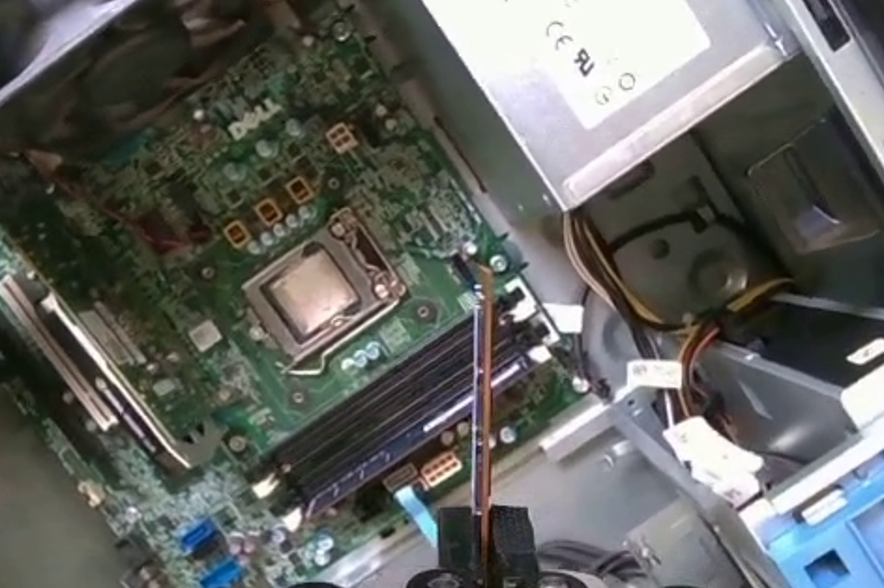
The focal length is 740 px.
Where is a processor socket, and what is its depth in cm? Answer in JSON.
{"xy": [321, 293], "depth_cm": 35.9}
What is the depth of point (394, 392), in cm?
36.4
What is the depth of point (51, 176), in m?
0.344
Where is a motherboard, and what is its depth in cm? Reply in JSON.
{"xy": [221, 308], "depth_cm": 36.5}
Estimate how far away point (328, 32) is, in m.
0.348
